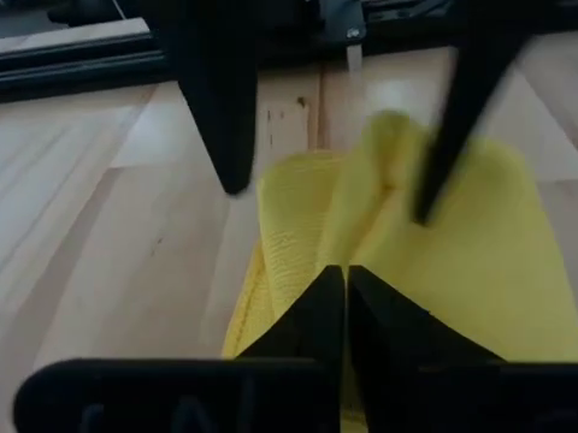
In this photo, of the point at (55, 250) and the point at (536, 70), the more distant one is the point at (536, 70).
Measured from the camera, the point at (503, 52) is 7.9 cm away.
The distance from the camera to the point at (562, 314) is 12.3 cm.
